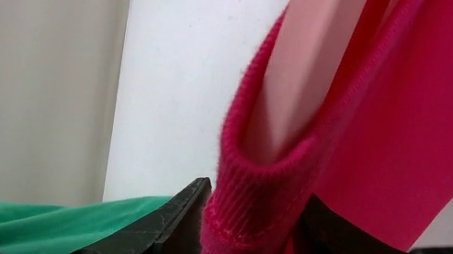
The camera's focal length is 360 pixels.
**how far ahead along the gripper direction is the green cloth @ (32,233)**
approx. 48mm

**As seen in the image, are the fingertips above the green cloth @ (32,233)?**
yes

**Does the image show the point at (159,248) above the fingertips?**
no

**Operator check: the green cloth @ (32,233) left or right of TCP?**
left

